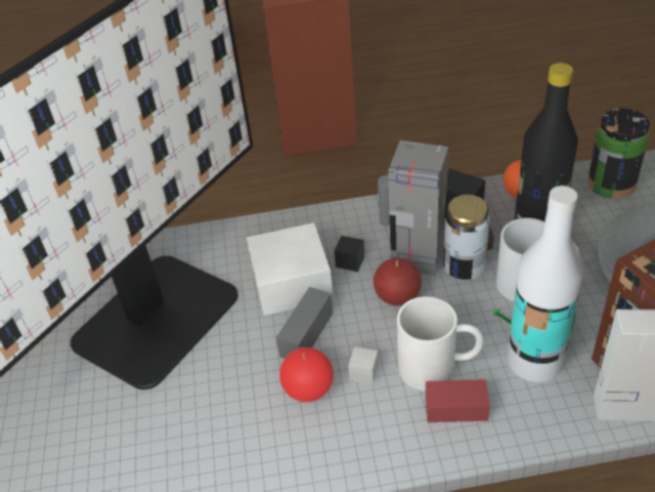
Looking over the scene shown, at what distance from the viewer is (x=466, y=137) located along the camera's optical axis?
276.5 centimetres

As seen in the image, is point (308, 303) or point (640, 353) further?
point (308, 303)

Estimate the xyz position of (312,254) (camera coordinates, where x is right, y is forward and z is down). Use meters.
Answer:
(-0.022, 1.203, 0.013)

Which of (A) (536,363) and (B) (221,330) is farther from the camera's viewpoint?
(B) (221,330)

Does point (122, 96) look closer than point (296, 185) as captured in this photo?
Yes

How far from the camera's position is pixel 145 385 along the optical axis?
1.13 metres

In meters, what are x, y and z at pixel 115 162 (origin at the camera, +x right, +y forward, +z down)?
(-0.267, 1.024, -0.105)

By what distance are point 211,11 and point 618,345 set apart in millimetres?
664

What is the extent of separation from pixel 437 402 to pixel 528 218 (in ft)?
1.03

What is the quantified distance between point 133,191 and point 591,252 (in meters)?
0.69

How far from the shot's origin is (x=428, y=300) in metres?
1.08

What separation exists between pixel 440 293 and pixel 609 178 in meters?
0.35

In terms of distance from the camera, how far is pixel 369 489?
3.286ft

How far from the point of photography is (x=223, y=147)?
1208 mm

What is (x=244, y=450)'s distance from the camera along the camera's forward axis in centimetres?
105.4

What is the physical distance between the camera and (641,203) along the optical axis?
1.33 meters

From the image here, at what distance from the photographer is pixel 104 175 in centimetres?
101.6
